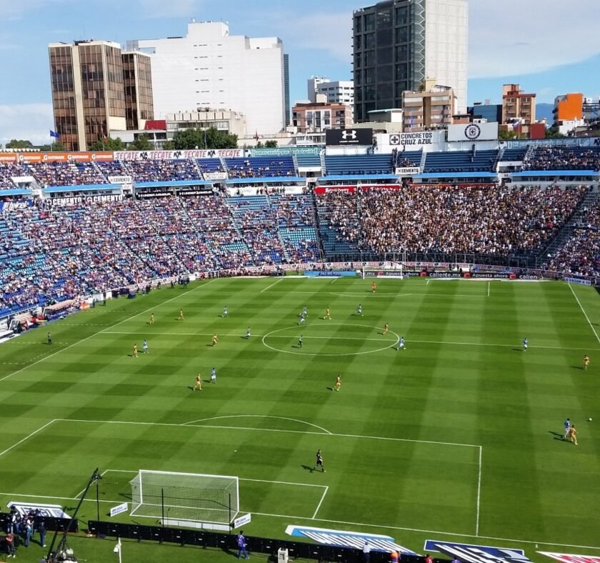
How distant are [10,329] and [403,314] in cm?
3501

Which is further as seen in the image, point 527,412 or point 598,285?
point 598,285

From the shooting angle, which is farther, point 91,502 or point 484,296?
point 484,296

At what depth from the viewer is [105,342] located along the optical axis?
2251 inches

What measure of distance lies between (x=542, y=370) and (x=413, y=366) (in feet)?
27.9

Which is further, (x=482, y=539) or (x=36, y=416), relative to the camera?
(x=36, y=416)

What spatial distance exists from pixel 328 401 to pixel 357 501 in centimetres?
1170

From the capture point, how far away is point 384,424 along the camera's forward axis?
38.5 m

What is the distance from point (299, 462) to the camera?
34.7 metres

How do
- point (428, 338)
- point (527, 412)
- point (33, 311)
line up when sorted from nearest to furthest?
point (527, 412)
point (428, 338)
point (33, 311)

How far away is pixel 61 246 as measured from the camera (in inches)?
3135

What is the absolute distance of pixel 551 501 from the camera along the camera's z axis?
30.1 meters

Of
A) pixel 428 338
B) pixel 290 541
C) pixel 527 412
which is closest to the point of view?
pixel 290 541

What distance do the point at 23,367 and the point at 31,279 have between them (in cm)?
2234

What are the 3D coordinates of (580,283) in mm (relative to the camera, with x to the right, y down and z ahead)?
(30421, 194, 75938)

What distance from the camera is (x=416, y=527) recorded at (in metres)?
28.5

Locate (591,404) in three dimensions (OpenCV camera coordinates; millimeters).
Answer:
(16936, 7127, 40719)

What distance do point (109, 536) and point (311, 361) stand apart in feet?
76.9

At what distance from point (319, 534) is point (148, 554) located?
6.79m

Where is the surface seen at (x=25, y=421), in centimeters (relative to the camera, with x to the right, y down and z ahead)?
(-1604, 820, 4088)

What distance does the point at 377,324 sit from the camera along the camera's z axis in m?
60.4

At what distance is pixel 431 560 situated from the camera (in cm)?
2431

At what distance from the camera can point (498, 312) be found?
63312 mm
